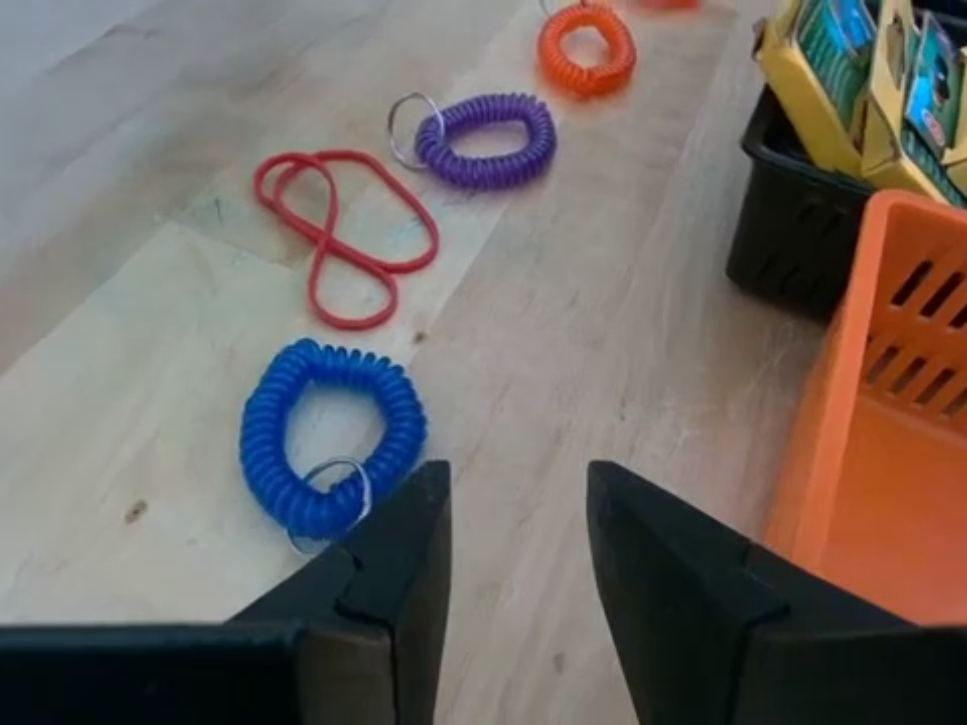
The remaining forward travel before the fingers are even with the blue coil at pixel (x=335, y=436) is 5 cm.
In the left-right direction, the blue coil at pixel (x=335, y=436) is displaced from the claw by 4 cm to the left.
